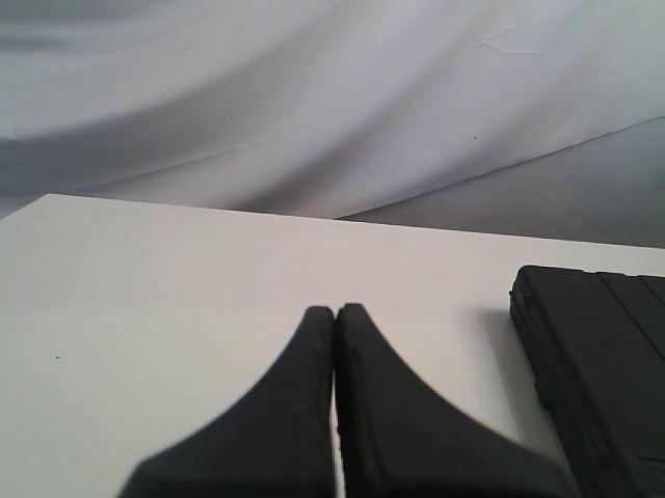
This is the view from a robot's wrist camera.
1. Give me the depth of the point at x=576, y=243. [mm] Roughly is fine. Just the number.
676
2. How far away from the viewer does the point at x=64, y=458 sit? [mm] Roughly is fine. Just the number.
338
3. How far is the point at x=335, y=93 from where the picture was taken? [mm] Roughly is fine. Just the number.
865
